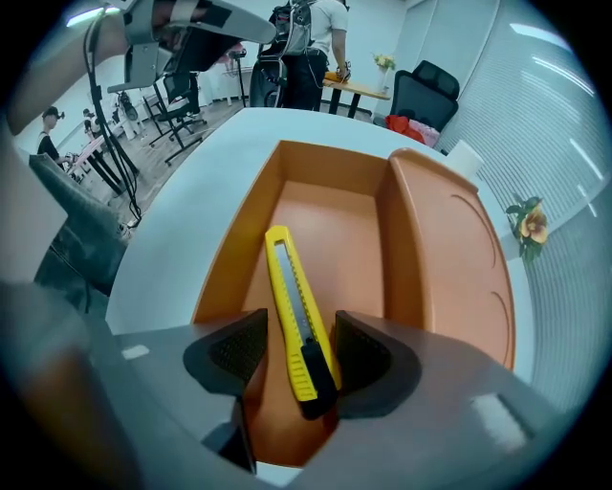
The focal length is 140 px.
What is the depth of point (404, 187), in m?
0.10
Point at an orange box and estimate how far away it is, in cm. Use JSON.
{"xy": [241, 243], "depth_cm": 10.0}
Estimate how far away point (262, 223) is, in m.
0.13
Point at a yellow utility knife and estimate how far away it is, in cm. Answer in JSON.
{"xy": [286, 286], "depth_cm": 10.7}
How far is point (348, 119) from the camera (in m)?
0.31
